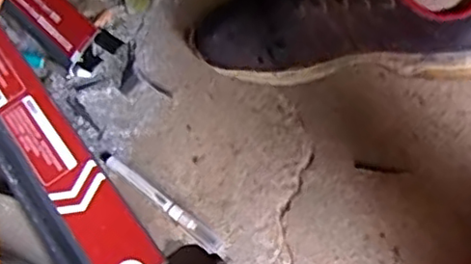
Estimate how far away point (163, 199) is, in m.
0.538
